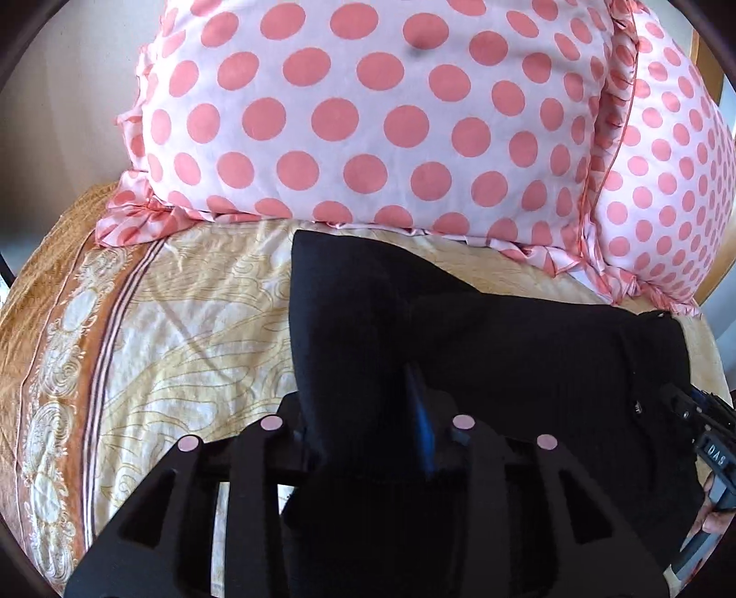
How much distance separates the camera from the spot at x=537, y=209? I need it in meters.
Maybe 0.194 m.
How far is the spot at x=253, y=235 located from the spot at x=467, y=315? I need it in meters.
roughly 0.157 m
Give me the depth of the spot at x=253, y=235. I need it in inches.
Somewhere near 7.7 in.
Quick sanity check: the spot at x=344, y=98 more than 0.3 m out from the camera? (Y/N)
N.
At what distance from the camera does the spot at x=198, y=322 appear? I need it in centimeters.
Around 14.3 cm.
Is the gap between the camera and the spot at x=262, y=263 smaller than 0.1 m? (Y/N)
N.
